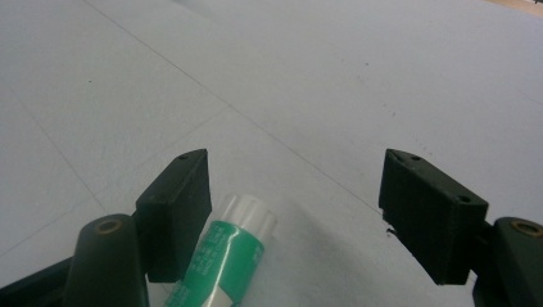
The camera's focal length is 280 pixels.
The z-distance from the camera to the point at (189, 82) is 7.7 inches.
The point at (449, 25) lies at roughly 10.4 inches from the camera.
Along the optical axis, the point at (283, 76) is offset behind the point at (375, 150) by 1.4 inches.
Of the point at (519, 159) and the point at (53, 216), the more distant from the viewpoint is the point at (519, 159).
